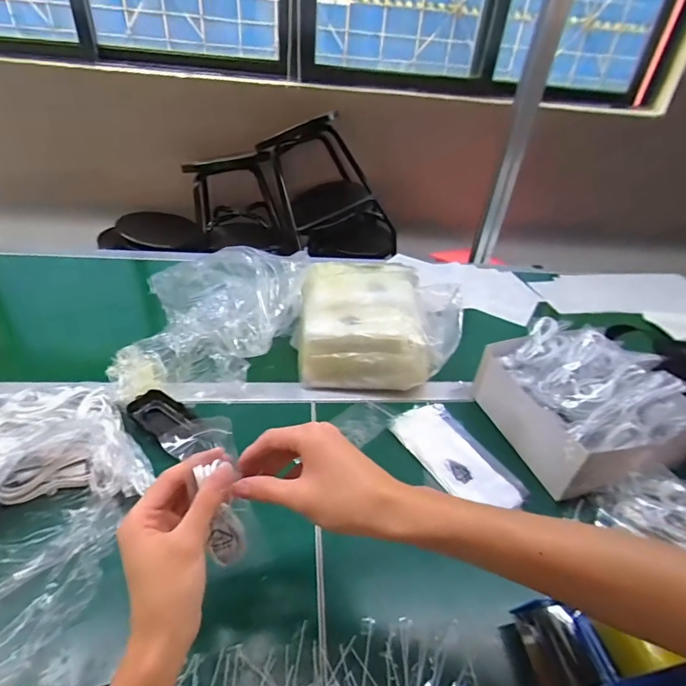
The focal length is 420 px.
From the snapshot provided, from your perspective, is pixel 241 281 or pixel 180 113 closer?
pixel 241 281

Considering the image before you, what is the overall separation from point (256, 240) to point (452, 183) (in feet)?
2.488

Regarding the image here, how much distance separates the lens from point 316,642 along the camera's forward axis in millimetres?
374

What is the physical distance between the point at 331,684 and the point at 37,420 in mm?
392

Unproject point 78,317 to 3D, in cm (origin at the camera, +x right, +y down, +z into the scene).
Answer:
(-136.6, -13.0, 216.2)

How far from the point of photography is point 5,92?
1.846m

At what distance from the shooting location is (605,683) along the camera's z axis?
32.0 centimetres

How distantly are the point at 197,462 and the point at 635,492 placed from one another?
1.593 feet

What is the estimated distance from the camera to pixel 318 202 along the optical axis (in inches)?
74.71

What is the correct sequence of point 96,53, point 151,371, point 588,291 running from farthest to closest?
point 96,53, point 588,291, point 151,371

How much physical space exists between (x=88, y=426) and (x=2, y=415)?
0.277ft

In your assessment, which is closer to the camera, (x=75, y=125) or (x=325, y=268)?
(x=325, y=268)

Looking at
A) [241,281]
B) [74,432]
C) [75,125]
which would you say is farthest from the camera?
[75,125]

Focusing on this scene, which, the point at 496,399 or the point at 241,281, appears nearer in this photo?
the point at 496,399

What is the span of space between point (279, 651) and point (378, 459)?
0.263 m

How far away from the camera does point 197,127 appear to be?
2.134 m

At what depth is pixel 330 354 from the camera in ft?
1.968

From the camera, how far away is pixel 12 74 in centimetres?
182.7

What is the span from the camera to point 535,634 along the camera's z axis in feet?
1.212

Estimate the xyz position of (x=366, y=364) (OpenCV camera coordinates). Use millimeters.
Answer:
(34, 31, 598)

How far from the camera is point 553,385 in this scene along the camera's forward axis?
522mm

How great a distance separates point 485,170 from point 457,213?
203 millimetres

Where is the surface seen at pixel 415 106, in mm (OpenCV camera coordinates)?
(250, -819, 1456)
